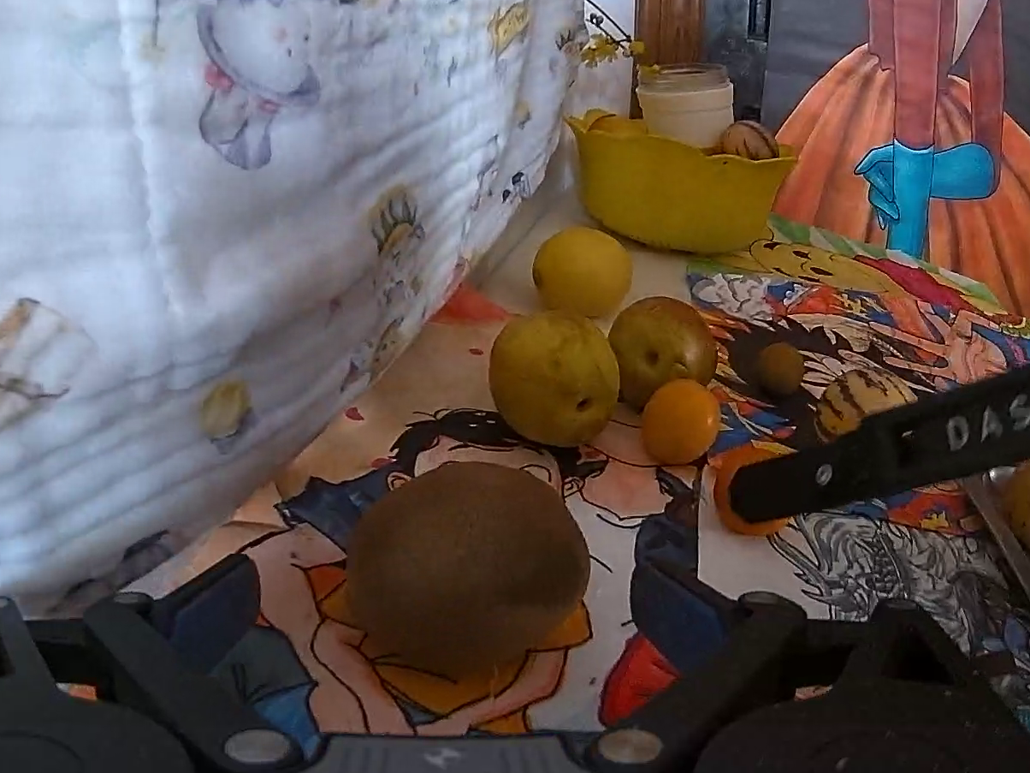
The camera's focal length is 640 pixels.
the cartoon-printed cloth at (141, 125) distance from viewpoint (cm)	8.8
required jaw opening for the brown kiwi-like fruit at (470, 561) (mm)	61
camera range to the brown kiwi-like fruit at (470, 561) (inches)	5.9
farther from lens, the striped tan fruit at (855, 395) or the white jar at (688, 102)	white jar
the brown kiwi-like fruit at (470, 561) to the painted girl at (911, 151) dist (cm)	94.5
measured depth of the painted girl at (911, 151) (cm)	67.8
